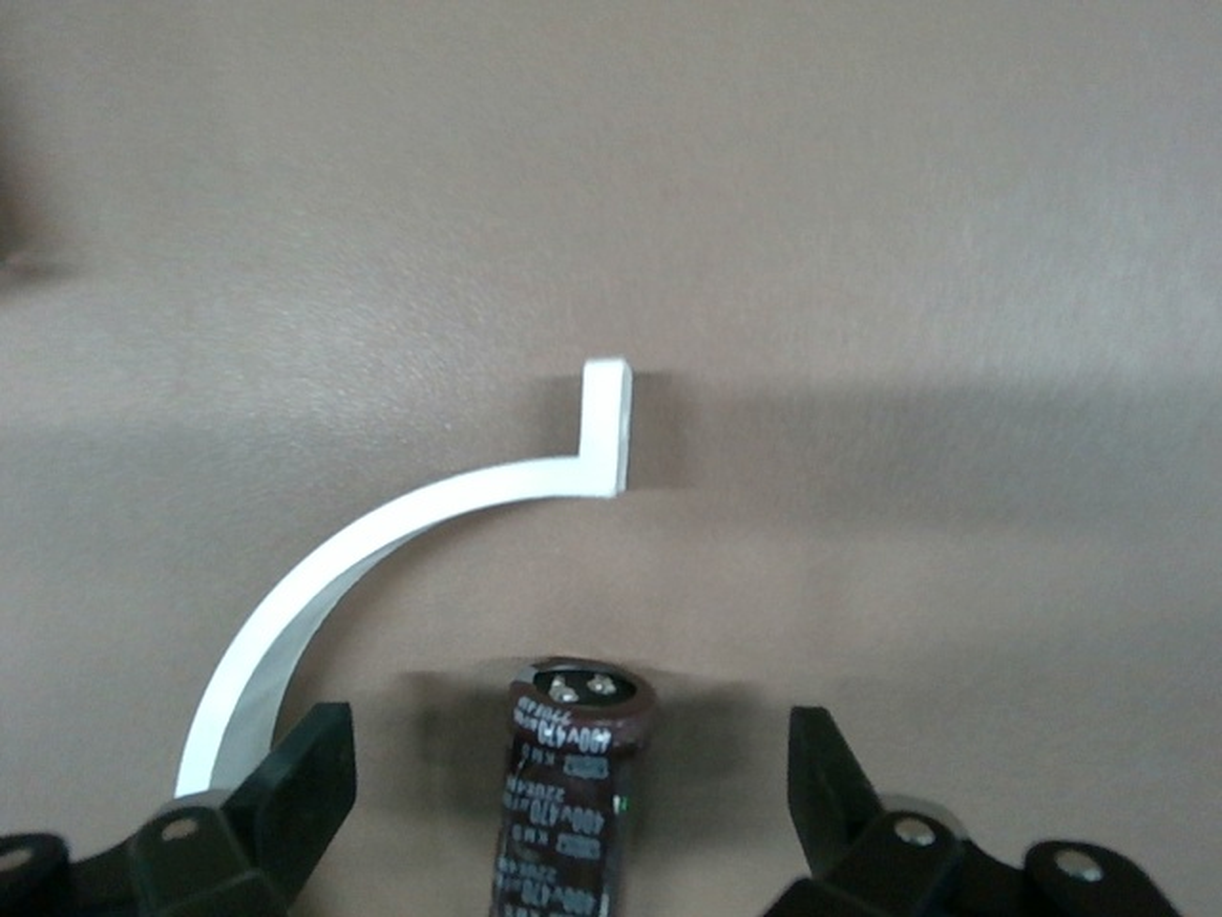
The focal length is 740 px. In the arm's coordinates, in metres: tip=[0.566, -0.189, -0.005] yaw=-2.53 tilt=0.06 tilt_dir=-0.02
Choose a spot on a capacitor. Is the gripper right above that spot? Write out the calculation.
Capacitor: pixel (583, 711)
Going straight down, the gripper lands at: (570, 746)
Offset right in the picture ≈ 0.005 m
Offset up in the picture ≈ 0.018 m
Picture right, in the arm's axes = (cos(yaw), sin(yaw)) = (cos(-2.53), sin(-2.53)) = (-0.819, -0.574)
Picture up, in the arm's axes = (-sin(yaw), cos(yaw)) = (0.574, -0.819)
Move = offset right × picture right + offset up × picture up = 0.005 × (-0.819, -0.574) + 0.018 × (0.574, -0.819) = (0.006, -0.018) m
New position = tip + move = (0.566, -0.189) + (0.006, -0.018) = (0.572, -0.207) m
Distance to move = √(0.006² + (-0.018)²) = 0.019 m
Lined up (within 0.02 m)? 0.019 < 0.02, so yes
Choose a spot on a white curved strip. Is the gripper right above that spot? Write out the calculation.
White curved strip: pixel (235, 715)
Going straight down, the gripper lands at: (570, 746)
Offset right in the picture ≈ -0.064 m
Offset up in the picture ≈ 0.015 m
Picture right, in the arm's axes = (cos(yaw), sin(yaw)) = (cos(-2.53), sin(-2.53)) = (-0.819, -0.574)
Picture up, in the arm's axes = (-sin(yaw), cos(yaw)) = (0.574, -0.819)
Move = offset right × picture right + offset up × picture up = -0.064 × (-0.819, -0.574) + 0.015 × (0.574, -0.819) = (0.061, 0.024) m
New position = tip + move = (0.566, -0.189) + (0.061, 0.024) = (0.627, -0.165) m
Distance to move = √(0.061² + 0.024²) = 0.066 m
Lined up (within 0.02 m)? 0.066 ≥ 0.02, so no
